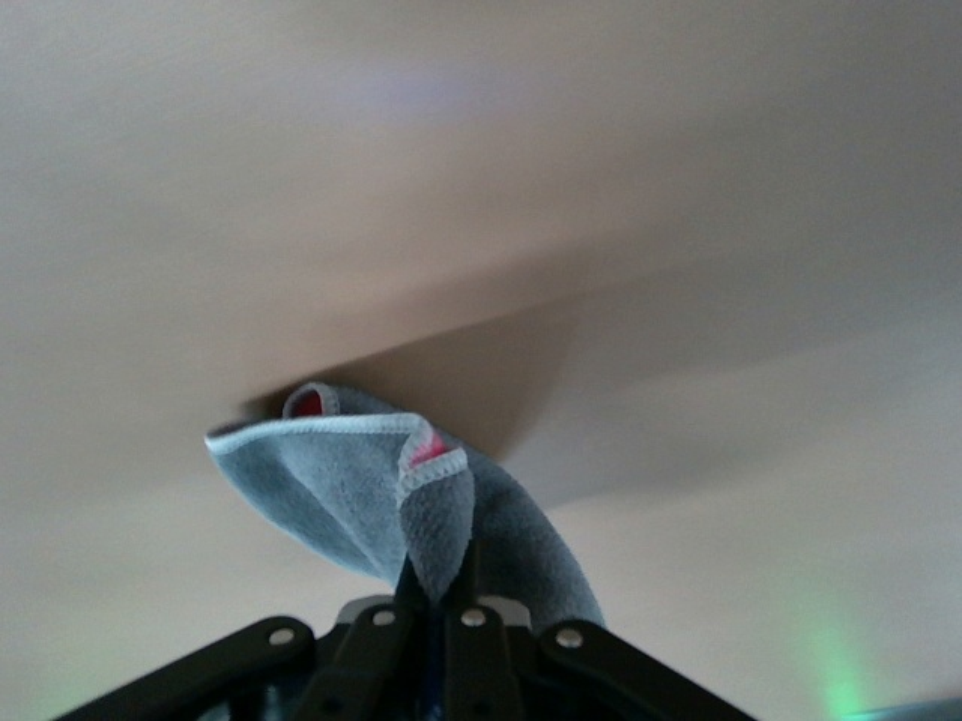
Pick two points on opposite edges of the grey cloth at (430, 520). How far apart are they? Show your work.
True size: about 12.0 cm
Opposite edges: (263, 421), (600, 622)
Apparent size = sqrt((600 - 263)^2 + (622 - 421)^2) = 392 px
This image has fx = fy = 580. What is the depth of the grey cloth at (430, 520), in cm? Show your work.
Distance from the camera = focal length * true size / apparent size = 580 * 12.0 / 392 = 17.8 cm
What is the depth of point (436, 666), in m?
0.116
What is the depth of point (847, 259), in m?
0.179
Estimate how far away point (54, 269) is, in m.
0.168
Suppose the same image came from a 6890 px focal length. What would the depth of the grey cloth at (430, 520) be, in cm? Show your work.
Distance from the camera = focal length * true size / apparent size = 6890 * 12.0 / 392 = 210.9 cm
